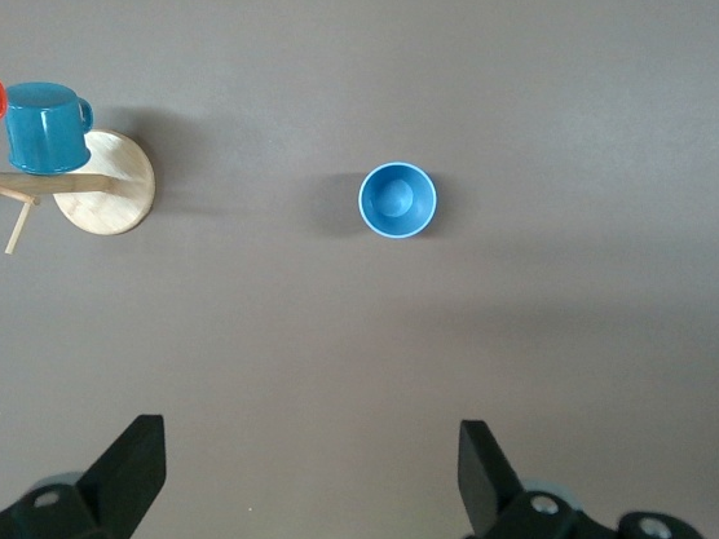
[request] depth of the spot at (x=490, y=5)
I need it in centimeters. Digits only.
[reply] 57.7
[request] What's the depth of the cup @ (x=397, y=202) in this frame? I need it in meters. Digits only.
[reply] 0.620
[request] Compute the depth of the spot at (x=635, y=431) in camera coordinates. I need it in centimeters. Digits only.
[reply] 67.0
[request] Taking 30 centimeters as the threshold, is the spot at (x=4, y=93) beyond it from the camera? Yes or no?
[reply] yes
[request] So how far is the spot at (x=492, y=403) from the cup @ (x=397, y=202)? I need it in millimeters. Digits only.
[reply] 293
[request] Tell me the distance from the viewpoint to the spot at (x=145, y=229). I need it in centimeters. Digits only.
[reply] 63.4
